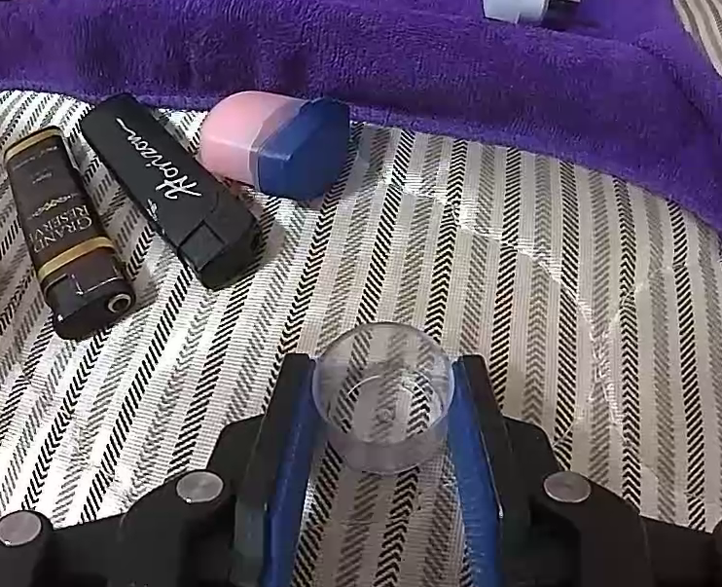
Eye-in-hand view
camera to the spot at pixel (276, 545) distance pls
Give it in millimetres.
72
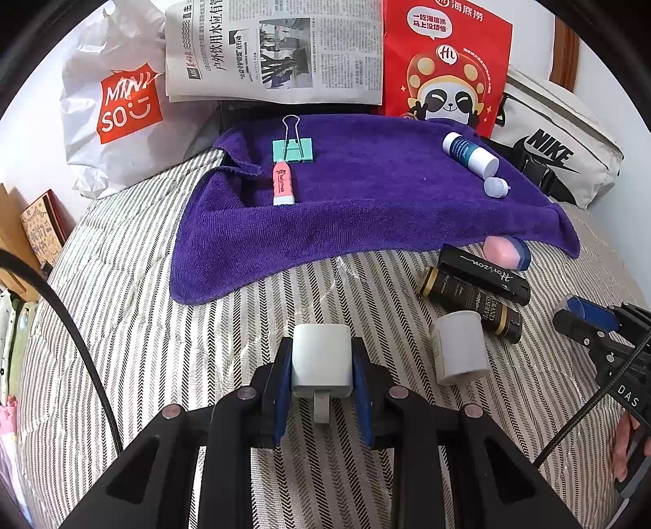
camera to the spot at pixel (337, 464) distance pls
Give it in millimetres.
91
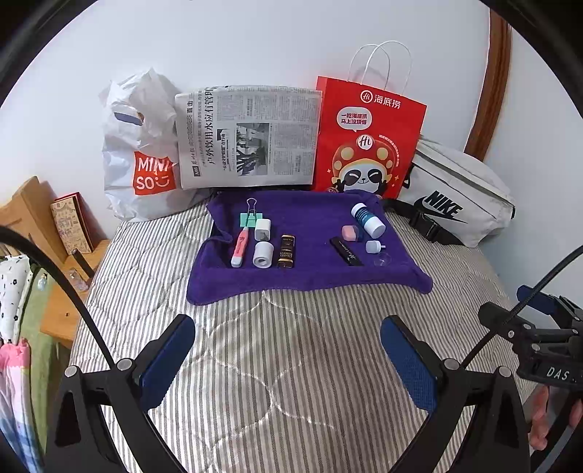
camera to the spot at pixel (218, 395) distance pls
Give it in millimetres.
214
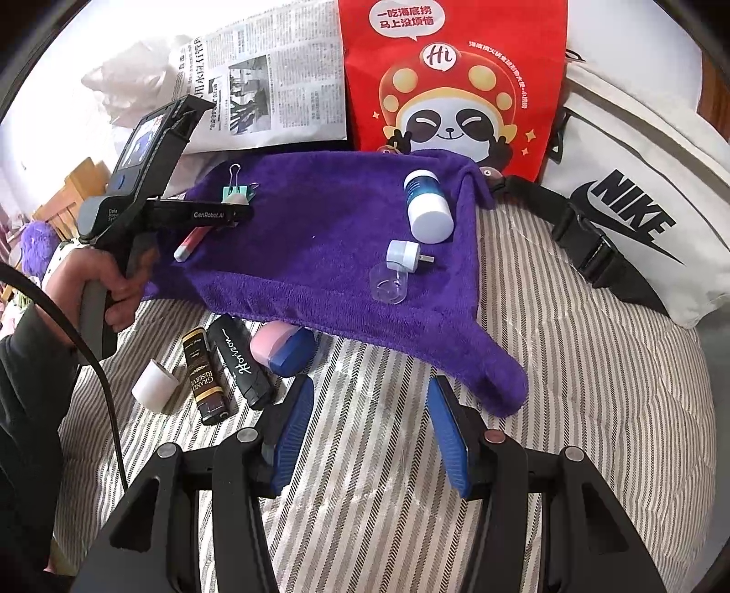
camera to the spot at pixel (265, 112) distance pls
Give it in millimetres.
260
